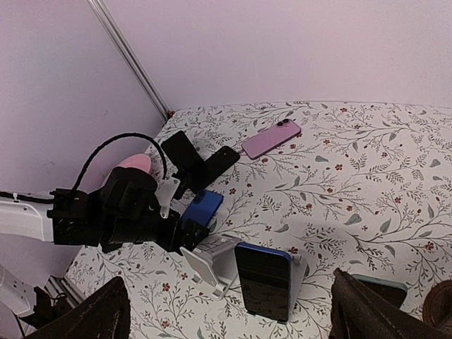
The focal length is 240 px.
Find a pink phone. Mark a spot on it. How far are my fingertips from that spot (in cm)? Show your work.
Where the fingertips would meet: at (230, 291), depth ~ 9.3 cm
Pink phone: at (275, 135), depth ~ 58.5 cm
Forward = object depth - fingertip depth = 58.5 - 9.3 = 49.2 cm
Right of the fingertips ~ 12.0 cm
Down from the fingertips ~ -13.2 cm
Total distance = sqrt(forward**2 + right**2 + down**2) = sqrt(49.2**2 + 12.0**2 + (-13.2)**2) = 52.3 cm
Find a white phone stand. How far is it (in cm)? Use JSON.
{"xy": [205, 263], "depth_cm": 32.6}
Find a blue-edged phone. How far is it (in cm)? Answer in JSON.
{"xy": [264, 268], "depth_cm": 26.5}
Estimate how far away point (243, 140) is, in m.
0.63
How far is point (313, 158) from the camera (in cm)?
50.2
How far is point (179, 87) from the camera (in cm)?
81.2
